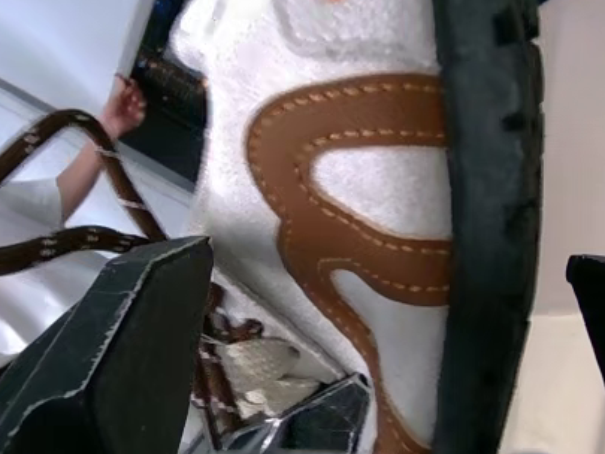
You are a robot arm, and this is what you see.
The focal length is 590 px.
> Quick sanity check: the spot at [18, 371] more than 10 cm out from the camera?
no
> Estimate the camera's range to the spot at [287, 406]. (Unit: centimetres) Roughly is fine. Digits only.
14
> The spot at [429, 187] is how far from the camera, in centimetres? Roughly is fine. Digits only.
8
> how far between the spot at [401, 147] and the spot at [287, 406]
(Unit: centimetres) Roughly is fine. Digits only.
8
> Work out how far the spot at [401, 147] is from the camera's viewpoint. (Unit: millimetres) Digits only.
84
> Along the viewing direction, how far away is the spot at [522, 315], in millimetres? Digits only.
80
